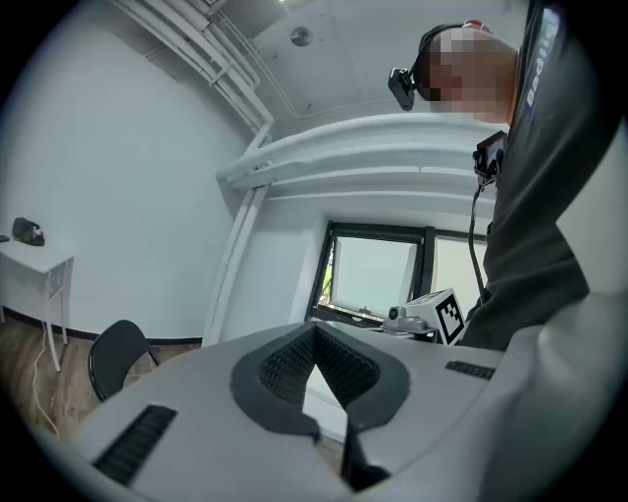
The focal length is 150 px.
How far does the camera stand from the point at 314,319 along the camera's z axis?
1.35 metres

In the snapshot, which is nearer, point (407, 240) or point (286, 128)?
point (407, 240)

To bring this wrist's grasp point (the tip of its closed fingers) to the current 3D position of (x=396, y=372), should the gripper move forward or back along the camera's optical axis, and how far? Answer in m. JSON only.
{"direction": "back", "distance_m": 0.059}

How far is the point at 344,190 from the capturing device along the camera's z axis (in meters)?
1.25

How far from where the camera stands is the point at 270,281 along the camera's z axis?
1.33 meters

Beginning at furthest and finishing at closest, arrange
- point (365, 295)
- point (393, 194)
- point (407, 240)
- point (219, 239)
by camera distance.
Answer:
point (219, 239) > point (365, 295) > point (407, 240) > point (393, 194)

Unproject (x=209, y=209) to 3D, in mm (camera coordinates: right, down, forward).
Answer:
(-1216, -488, 1480)

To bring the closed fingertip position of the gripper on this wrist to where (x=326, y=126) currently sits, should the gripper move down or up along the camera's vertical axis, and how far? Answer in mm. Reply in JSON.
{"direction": "up", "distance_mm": 826}

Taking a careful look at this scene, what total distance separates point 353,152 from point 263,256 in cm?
121.6

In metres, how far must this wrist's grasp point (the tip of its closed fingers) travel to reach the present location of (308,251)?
1.15

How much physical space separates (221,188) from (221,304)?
133.6 centimetres

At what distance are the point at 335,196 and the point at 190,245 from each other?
1594 mm

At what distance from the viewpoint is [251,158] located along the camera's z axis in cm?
109.8

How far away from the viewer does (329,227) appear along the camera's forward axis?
1496 millimetres

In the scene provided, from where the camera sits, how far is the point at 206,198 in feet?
4.69

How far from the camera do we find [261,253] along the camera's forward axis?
4.874ft

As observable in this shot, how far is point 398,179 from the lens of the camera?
1.01m

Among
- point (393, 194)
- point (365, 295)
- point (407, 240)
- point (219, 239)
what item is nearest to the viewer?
point (393, 194)

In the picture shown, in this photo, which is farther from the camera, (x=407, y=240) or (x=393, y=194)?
(x=407, y=240)

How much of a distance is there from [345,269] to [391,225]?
2.097ft

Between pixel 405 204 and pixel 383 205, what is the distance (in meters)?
0.17

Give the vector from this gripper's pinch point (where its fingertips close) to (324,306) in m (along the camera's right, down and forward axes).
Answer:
(0.085, 0.471, 1.247)

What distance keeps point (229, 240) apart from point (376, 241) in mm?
1528

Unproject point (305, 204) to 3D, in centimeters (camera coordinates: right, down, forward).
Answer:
(-8.6, -46.0, 141.0)

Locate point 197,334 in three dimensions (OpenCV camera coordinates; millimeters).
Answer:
(-1443, 1036, 1410)

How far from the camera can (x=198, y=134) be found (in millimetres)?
1142

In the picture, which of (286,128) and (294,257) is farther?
(286,128)
